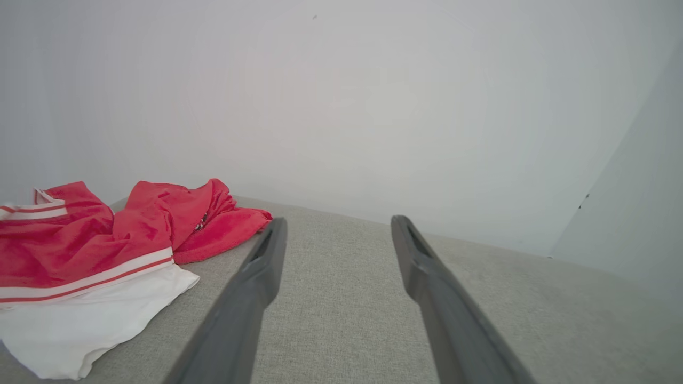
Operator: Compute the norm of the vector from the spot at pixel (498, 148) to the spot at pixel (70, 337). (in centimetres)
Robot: 76.2 cm
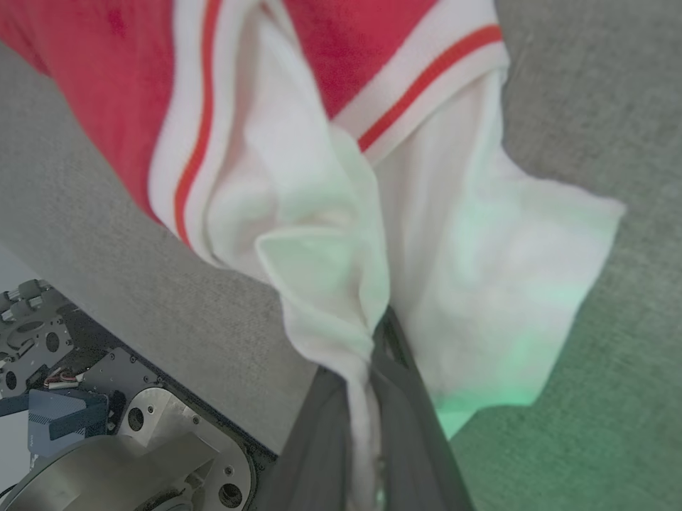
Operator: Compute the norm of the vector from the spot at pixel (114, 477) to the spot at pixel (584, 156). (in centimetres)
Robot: 39.7 cm
